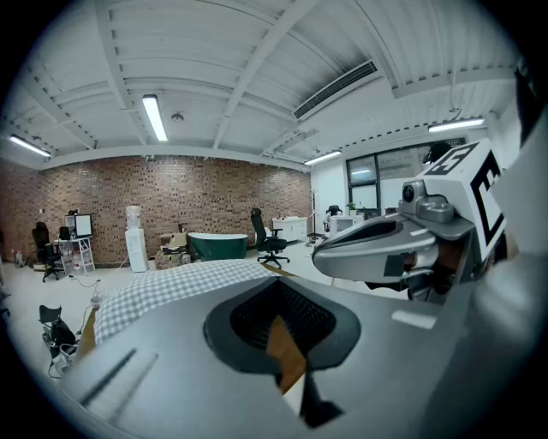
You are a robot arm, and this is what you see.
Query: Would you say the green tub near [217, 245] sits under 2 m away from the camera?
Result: no
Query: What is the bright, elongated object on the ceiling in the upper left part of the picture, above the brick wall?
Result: It is a ceiling light that is switched on.
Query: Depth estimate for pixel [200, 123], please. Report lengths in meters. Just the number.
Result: 2.20
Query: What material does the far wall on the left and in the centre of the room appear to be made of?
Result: The wall appears to be made of brick.
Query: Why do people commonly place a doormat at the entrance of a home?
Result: People place a doormat at the entrance so that dirt and moisture can be wiped from shoes before entering.
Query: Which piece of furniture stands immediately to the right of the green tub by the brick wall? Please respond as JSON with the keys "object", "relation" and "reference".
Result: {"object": "black office chair", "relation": "next to", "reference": "green tub"}
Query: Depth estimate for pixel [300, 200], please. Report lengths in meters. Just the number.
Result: 5.29
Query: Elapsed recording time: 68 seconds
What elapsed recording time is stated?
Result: The stated elapsed recording time is 68 seconds.
